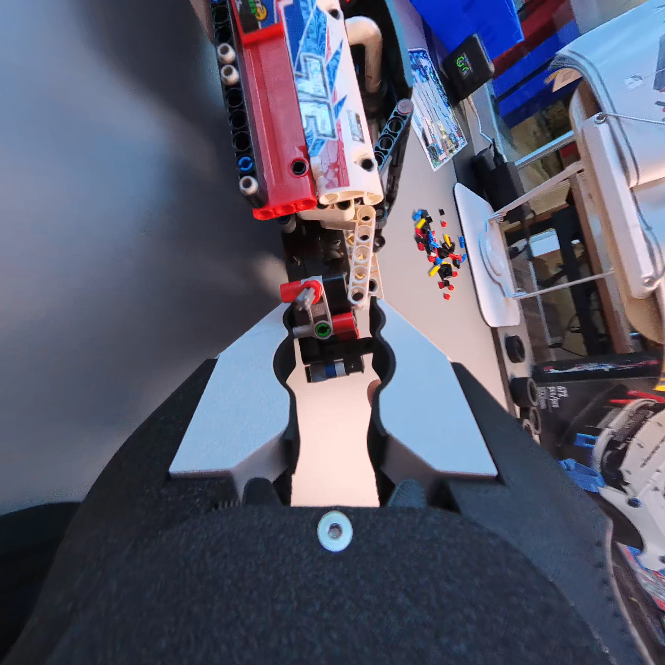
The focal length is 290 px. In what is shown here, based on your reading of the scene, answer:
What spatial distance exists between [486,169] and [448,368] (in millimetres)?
560

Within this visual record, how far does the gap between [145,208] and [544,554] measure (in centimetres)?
19.4

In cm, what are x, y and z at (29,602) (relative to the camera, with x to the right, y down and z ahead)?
(-9.0, 8.0, 8.9)

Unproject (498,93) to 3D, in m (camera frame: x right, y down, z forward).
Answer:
(2.264, -3.240, 3.838)

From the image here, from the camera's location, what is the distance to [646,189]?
1.006 ft

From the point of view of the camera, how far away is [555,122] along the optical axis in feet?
14.869

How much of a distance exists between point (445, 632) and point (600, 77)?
0.515 meters

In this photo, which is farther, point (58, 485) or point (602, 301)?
point (602, 301)

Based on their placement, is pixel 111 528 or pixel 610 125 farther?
pixel 610 125

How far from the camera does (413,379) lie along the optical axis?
86mm

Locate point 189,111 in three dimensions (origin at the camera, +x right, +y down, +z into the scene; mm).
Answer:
(-86, -135, 176)

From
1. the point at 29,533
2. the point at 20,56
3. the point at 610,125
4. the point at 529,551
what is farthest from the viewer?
the point at 610,125

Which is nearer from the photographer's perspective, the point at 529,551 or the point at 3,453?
the point at 529,551

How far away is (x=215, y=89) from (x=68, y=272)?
154 mm

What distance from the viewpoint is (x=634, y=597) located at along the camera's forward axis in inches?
14.02

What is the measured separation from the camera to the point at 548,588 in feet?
0.143

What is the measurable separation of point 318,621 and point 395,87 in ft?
0.599

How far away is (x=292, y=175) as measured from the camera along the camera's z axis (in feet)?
0.318

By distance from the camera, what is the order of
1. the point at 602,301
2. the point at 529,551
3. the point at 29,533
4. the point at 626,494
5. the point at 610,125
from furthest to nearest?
the point at 602,301, the point at 626,494, the point at 610,125, the point at 29,533, the point at 529,551

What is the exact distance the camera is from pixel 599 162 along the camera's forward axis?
321 millimetres

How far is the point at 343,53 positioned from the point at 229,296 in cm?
12.1

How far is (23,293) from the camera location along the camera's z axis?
4.53 inches

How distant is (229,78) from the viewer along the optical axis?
10.0 cm
